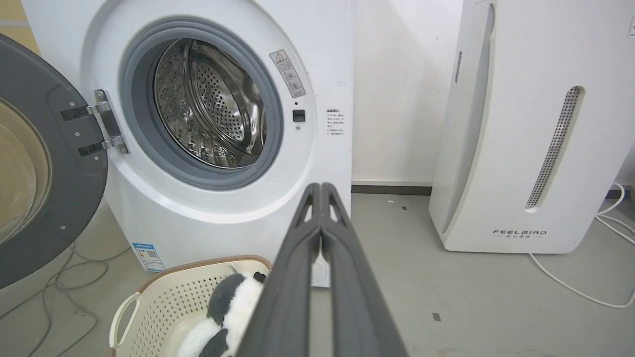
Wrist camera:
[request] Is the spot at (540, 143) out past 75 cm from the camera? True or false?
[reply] False.
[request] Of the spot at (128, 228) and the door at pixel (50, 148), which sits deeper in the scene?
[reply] The spot at (128, 228).
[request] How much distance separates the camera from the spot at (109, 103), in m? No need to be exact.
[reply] Approx. 0.49 m.
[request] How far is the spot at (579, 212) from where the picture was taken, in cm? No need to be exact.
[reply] Approx. 60 cm.
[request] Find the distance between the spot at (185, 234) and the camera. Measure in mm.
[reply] Approx. 608 mm.
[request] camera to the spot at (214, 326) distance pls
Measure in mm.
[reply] Approx. 465 mm.
